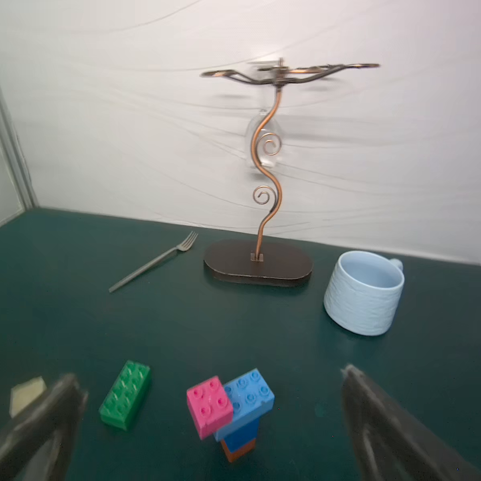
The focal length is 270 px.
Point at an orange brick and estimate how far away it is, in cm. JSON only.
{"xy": [232, 456], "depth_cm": 27.9}
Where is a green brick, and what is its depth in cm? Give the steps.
Location: (125, 396)
Opposite edges: (112, 387), (141, 402)
Apparent size = sqrt((141 - 112)**2 + (402 - 387)**2) = 33 px
True size ~ 3.9 cm
Distance from the camera = focal length * true size / apparent size = 270 * 3.9 / 33 = 31.9 cm
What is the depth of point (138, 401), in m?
0.326
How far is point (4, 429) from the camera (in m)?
0.073
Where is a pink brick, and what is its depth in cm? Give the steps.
Location: (211, 409)
Opposite edges: (191, 416), (228, 398)
Apparent size = sqrt((228 - 191)**2 + (416 - 398)**2) = 41 px
True size ~ 3.4 cm
Distance from the camera = focal length * true size / apparent size = 270 * 3.4 / 41 = 22.4 cm
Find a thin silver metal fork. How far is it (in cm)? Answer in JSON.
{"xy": [184, 246], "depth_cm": 60.8}
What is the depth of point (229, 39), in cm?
49.3
